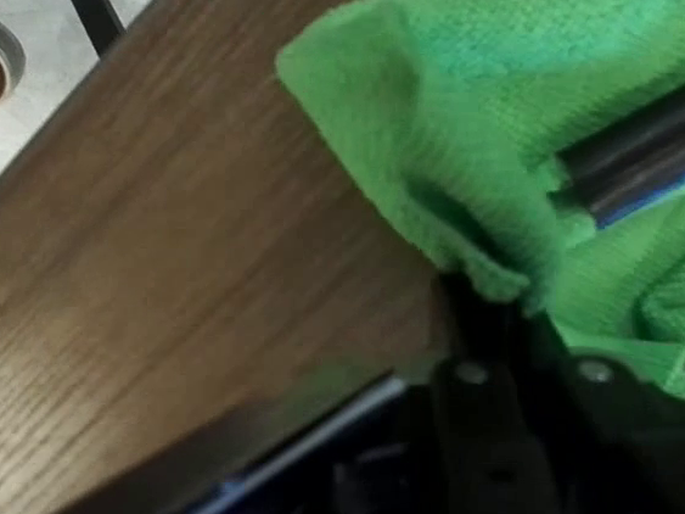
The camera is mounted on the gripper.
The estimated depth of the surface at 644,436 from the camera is 10 centimeters.
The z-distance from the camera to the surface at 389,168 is 17 centimeters.
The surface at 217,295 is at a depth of 23 centimeters.
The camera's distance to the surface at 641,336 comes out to 19 centimeters.
